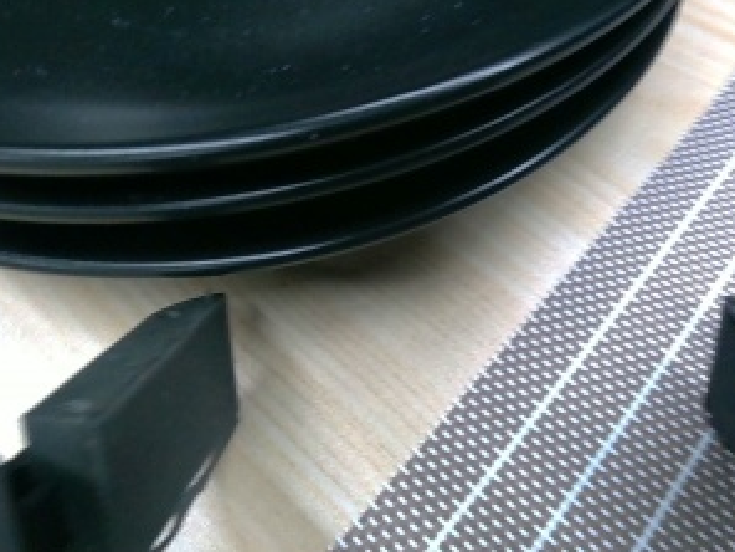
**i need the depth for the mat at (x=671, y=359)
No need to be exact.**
10 cm

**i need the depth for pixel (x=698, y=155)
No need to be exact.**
12 cm

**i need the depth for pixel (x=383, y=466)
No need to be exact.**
9 cm

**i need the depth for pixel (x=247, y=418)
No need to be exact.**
10 cm

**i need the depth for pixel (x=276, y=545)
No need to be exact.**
9 cm

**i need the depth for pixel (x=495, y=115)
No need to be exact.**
8 cm

